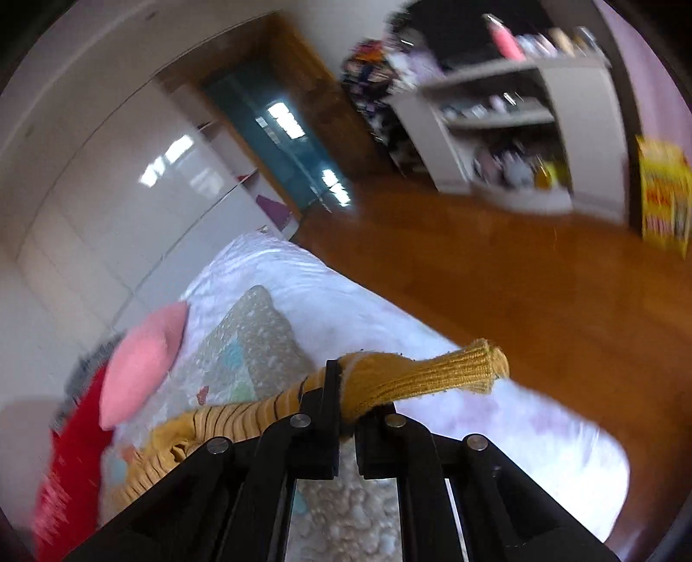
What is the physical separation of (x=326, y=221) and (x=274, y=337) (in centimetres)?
212.6

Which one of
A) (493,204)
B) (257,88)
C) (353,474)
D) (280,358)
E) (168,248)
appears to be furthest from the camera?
(257,88)

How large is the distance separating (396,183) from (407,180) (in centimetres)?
12.1

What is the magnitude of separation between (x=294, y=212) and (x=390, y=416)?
10.016 ft

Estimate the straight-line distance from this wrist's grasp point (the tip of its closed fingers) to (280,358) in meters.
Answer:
0.277

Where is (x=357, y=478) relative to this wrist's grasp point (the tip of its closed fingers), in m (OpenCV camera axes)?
(0.014, 0.130, 0.073)

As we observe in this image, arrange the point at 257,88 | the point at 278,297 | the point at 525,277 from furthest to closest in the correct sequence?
1. the point at 257,88
2. the point at 525,277
3. the point at 278,297

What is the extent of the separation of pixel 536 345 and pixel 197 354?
1.000 meters

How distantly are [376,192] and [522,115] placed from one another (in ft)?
5.335

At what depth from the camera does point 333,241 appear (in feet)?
6.618

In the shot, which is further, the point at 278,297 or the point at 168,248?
the point at 168,248

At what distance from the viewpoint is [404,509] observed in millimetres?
49

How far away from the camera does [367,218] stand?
196.0 cm

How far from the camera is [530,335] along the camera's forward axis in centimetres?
71.7

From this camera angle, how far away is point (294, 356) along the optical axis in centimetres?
36.8

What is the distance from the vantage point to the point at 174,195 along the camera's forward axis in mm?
1696

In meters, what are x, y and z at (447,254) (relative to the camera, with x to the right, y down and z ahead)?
(0.513, -0.205, 1.207)

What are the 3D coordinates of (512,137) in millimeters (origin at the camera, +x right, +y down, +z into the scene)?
(873, -815, 960)

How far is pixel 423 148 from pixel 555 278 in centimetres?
104.2

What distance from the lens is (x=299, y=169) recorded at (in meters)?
2.964

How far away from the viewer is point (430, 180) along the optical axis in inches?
72.90

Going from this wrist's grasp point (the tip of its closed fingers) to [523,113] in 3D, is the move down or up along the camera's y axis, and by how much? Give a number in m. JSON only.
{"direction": "up", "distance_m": 0.775}

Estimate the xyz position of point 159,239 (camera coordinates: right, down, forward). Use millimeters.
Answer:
(-1462, -461, 1736)

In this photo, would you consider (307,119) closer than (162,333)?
No

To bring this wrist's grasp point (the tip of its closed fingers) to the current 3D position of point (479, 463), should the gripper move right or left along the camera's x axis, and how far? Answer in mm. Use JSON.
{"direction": "right", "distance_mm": 38}

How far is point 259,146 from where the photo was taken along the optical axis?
2.624m

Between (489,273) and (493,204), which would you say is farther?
(493,204)
